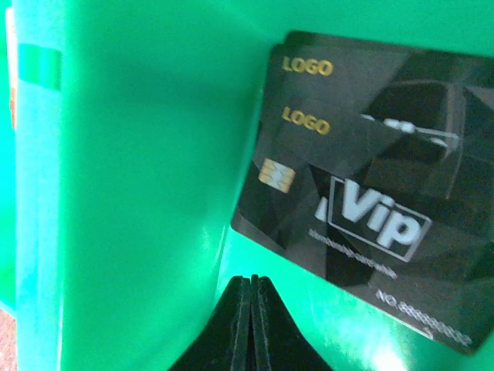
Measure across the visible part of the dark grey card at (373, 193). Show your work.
Actual span ≈ 7.9 cm
Edge pixels: (359, 297), (394, 44)
Apparent span = sqrt((394 - 359)^2 + (297 - 44)^2) = 255 px
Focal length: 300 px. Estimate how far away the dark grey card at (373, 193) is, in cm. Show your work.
Depth = focal length * actual span / apparent span = 300 * 7.9 / 255 = 9.3 cm
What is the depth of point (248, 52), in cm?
9.4
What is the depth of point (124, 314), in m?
0.087
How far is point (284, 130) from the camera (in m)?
0.100
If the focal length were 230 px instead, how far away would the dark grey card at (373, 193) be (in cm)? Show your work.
Depth = focal length * actual span / apparent span = 230 * 7.9 / 255 = 7.1 cm
